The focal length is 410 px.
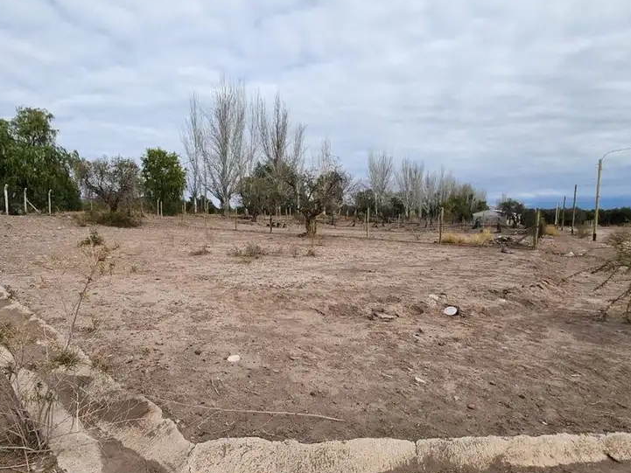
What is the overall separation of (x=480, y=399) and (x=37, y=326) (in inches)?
159

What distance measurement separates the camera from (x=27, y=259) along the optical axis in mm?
8087

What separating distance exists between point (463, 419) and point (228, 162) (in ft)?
118

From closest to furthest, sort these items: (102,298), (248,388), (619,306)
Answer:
(248,388), (102,298), (619,306)

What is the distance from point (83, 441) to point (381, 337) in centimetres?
287

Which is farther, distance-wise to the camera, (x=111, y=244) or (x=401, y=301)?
(x=111, y=244)

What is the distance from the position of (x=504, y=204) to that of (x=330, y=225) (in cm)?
1489

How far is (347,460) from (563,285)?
7042 mm

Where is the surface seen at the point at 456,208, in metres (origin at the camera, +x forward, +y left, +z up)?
(41.24, -13.24, 2.58)

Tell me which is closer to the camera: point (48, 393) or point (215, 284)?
point (48, 393)

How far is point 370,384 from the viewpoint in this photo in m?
3.10

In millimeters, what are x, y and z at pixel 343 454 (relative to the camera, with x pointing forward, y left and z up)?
(2171, -142, -1176)

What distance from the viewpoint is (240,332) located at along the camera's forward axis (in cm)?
412

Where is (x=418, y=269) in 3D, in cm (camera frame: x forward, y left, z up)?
(888, -212, -72)

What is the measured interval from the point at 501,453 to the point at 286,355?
1.81 meters

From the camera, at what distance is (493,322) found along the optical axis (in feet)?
16.5

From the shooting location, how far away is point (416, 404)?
283 centimetres

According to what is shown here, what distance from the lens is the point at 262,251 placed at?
433 inches

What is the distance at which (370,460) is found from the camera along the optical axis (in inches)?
84.8

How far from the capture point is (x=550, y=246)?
16220mm

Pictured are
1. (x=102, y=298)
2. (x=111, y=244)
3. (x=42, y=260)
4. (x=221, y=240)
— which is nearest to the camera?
(x=102, y=298)

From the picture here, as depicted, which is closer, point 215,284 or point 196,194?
point 215,284

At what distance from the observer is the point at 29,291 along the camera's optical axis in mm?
5304
